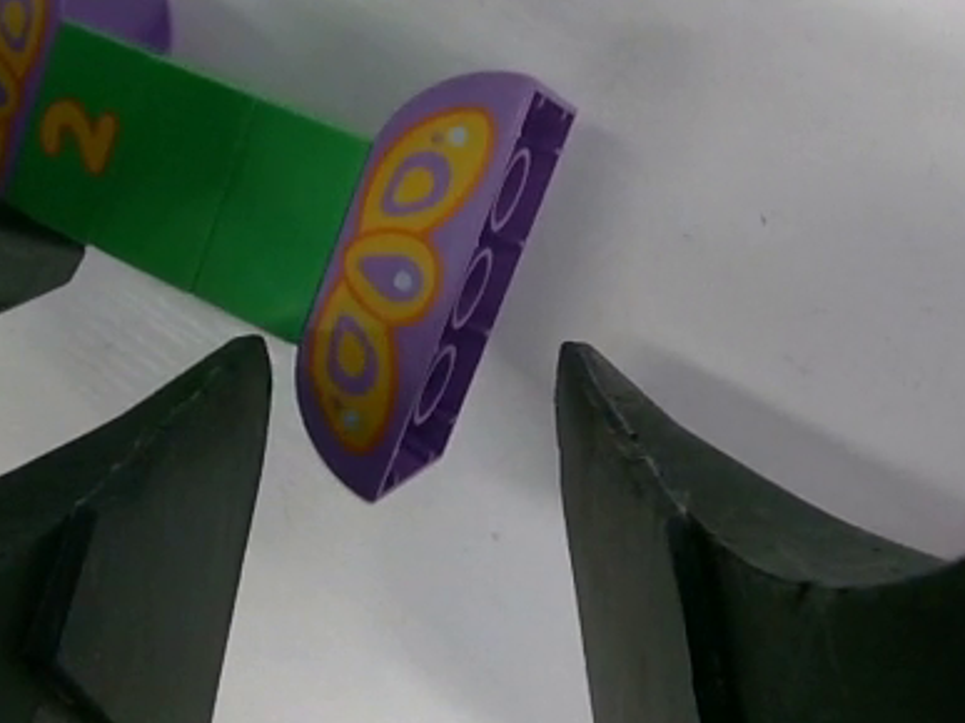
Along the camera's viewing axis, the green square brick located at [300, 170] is 14 cm out.
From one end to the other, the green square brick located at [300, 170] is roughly 3 cm.
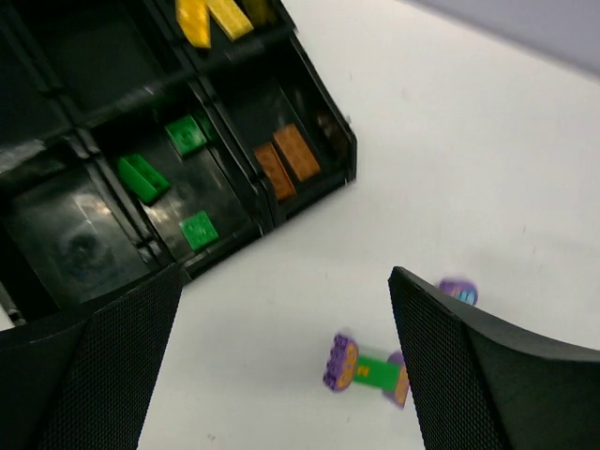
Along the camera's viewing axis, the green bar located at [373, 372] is 43 cm out.
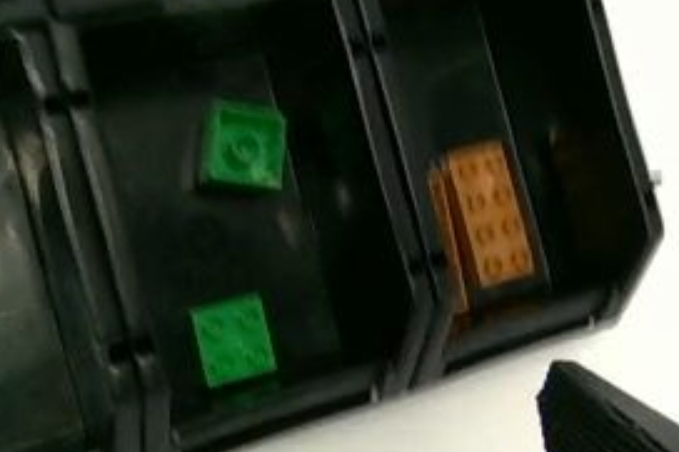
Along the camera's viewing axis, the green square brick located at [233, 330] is 41 cm out.
